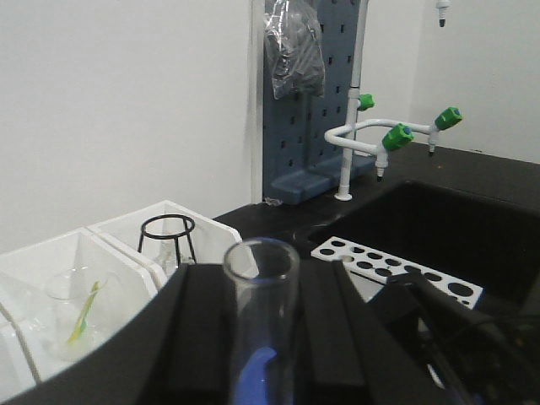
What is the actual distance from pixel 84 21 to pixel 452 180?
3.408 ft

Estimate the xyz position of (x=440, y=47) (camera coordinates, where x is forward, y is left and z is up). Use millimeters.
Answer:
(1504, -641, 498)

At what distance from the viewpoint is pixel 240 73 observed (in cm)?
91.7

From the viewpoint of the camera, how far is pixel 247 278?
9.8 centimetres

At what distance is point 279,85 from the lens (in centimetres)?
88.7

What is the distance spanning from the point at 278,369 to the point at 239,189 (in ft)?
2.991

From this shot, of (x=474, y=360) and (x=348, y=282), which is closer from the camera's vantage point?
(x=348, y=282)

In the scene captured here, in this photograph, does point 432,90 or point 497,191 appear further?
point 432,90

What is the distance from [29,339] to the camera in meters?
0.448

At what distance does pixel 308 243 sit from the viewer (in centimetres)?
85.4

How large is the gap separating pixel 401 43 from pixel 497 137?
1.542 feet

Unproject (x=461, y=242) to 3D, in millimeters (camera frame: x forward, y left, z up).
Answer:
(1111, -529, -150)

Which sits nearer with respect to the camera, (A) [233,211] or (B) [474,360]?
(B) [474,360]

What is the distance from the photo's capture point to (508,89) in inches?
55.16

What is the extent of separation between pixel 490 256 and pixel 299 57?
690 millimetres

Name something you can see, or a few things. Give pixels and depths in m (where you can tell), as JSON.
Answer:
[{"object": "rack", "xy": [396, 268]}, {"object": "dark sink", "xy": [456, 229], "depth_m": 1.123}, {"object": "green-knobbed tap", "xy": [396, 136], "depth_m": 0.793}]

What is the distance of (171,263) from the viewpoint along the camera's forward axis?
2.063 feet

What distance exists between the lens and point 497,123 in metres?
1.450
